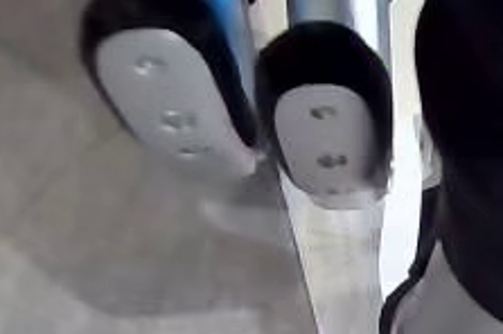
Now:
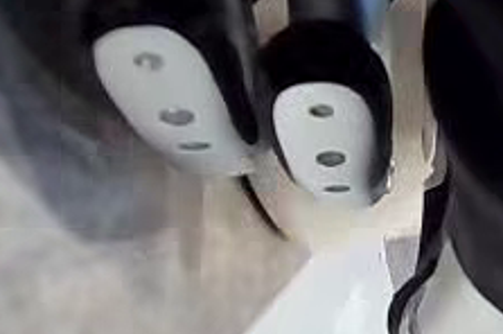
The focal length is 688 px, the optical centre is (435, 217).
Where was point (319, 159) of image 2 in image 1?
on the gripper
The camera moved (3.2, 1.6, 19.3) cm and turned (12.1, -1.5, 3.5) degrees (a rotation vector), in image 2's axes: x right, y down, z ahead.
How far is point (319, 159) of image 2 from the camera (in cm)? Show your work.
In image 1: it moves with the camera, so can't triangulate
Estimated depth ≈ 11.7 cm
